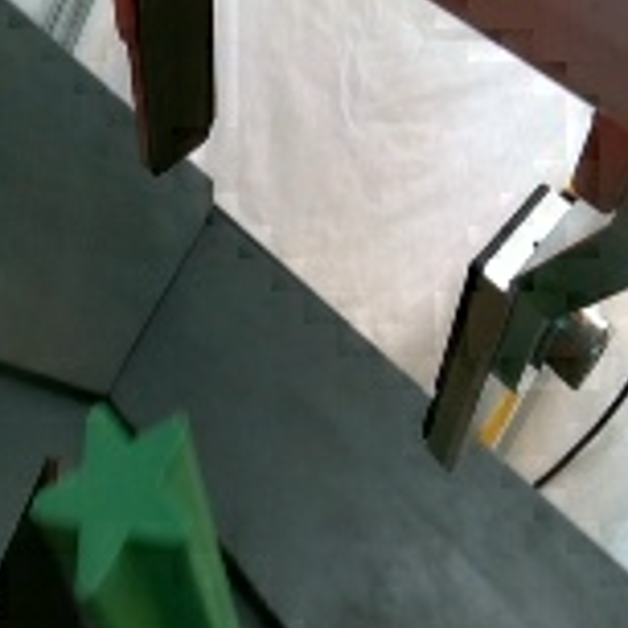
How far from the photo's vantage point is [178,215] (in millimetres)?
607

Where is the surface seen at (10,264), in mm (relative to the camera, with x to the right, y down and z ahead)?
(-209, -26, 428)

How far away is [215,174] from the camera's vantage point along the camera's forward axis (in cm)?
81.3

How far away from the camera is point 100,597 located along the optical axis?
0.120 m

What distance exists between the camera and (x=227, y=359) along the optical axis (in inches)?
20.76

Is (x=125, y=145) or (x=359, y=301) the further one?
(x=359, y=301)

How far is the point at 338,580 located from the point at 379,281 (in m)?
0.327

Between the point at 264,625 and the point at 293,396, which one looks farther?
the point at 293,396

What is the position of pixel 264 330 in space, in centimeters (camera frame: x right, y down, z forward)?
(-4.3, 1.1, 55.1)

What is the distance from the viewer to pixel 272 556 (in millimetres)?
419

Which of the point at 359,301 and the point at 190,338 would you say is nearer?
the point at 190,338

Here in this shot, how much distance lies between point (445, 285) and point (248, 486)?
0.301 metres

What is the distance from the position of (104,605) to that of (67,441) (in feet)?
1.025

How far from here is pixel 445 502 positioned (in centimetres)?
45.7

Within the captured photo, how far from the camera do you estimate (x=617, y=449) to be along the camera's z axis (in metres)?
0.547

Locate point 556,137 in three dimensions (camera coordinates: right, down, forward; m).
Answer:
(0.232, -0.126, 0.654)

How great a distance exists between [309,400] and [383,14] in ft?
1.357

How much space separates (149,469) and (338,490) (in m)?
0.335

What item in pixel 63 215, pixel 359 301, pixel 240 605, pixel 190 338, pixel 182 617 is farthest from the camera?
pixel 359 301

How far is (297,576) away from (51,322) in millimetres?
223

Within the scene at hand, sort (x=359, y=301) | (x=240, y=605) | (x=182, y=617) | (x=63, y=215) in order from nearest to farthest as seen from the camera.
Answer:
(x=182, y=617) < (x=240, y=605) < (x=63, y=215) < (x=359, y=301)

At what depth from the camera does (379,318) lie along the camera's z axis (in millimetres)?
682

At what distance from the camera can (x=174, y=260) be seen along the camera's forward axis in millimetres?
592
